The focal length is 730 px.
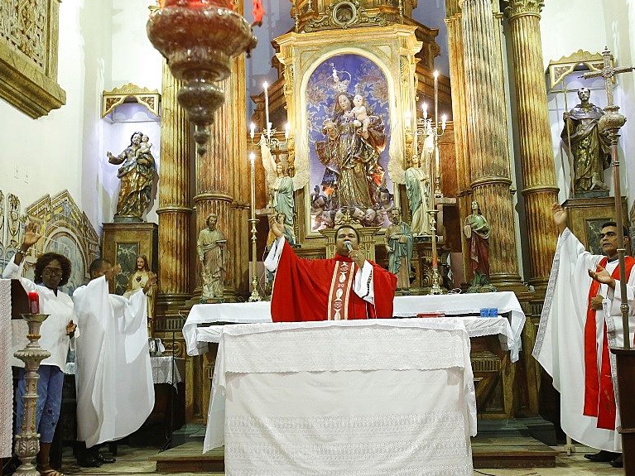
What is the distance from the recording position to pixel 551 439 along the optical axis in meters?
6.90

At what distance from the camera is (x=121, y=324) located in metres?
6.66

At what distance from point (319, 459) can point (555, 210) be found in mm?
2662

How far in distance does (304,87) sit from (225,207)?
188 centimetres

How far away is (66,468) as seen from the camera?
20.0ft

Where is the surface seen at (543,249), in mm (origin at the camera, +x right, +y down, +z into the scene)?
(2646, 136, 8519)

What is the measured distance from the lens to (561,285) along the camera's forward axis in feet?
20.6

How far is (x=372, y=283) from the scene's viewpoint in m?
5.73

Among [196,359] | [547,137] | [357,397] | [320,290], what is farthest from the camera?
[547,137]

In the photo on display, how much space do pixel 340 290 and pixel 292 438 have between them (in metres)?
1.47

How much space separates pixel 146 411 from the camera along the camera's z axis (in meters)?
6.69

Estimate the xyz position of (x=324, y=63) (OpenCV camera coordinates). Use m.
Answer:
(0.09, -2.25, 9.39)

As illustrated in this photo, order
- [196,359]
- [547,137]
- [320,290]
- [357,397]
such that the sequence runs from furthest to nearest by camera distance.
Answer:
[547,137] > [196,359] > [320,290] > [357,397]

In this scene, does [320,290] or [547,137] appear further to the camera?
[547,137]

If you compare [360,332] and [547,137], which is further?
[547,137]

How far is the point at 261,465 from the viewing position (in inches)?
181

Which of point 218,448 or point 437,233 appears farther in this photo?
point 437,233

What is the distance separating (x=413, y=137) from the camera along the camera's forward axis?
8967 millimetres

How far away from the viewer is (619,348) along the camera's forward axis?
3.43 meters

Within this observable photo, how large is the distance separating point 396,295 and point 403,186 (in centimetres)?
172

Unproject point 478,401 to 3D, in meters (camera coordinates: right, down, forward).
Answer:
(1.54, 1.56, 6.95)

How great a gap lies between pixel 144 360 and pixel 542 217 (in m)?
4.83

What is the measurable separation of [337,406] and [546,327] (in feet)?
8.64
